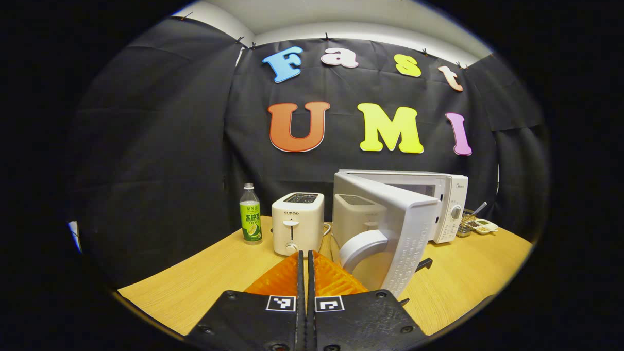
Where along the depth axis is the spot at (279, 294), counting from the camera? Answer in centimetres. Number only.

7.2

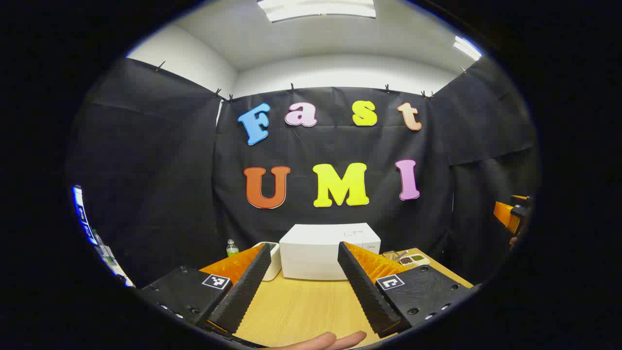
Where along the depth axis is the small green-capped bottle at (232, 248), counting from the camera? Answer in centimetres. Number only.

57.4

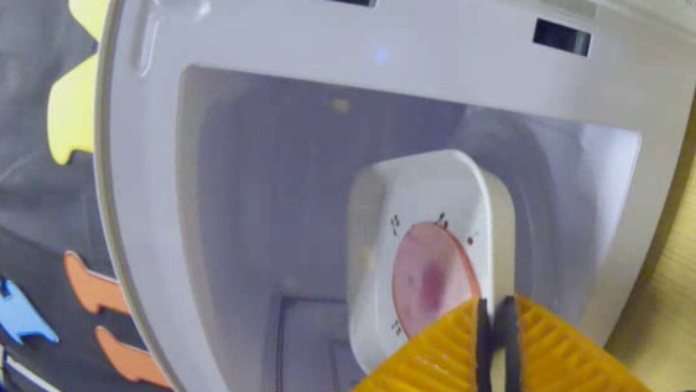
Where along the depth axis is the spot at (452, 204), counting from the camera? Answer in centimetres. Number only.

16.7

